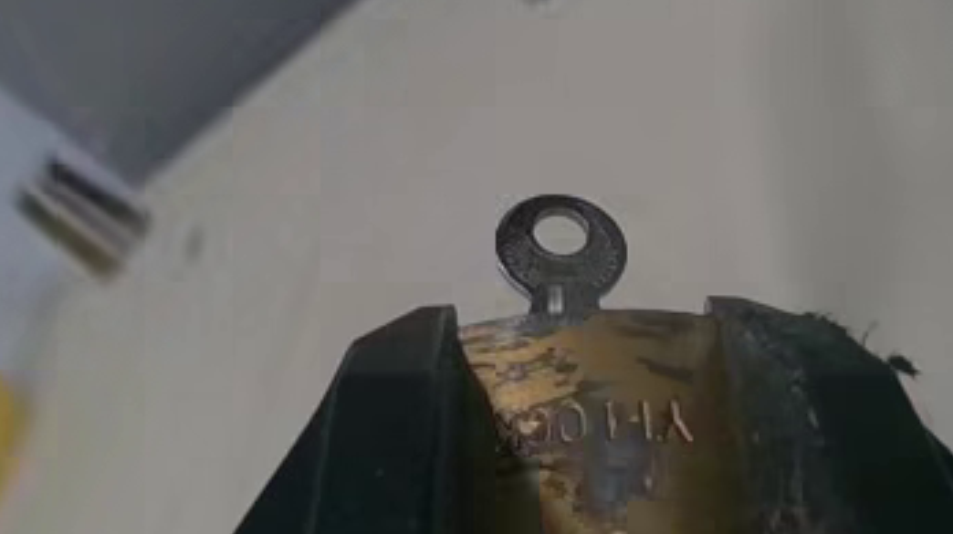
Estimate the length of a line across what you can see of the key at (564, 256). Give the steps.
Physical size ~ 1.4 cm
Opposite edges: (497, 256), (625, 256)
Size in pixels = 625 - 497 = 128 px
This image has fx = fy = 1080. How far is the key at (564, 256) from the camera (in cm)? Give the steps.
Distance = focal length * physical size / size in pixels = 1080 * 1.4 / 128 = 11.8 cm
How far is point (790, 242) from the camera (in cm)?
24.8
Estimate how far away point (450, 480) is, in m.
0.071
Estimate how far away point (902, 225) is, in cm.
22.5
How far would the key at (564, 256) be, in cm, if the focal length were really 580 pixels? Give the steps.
Distance = focal length * physical size / size in pixels = 580 * 1.4 / 128 = 6.3 cm
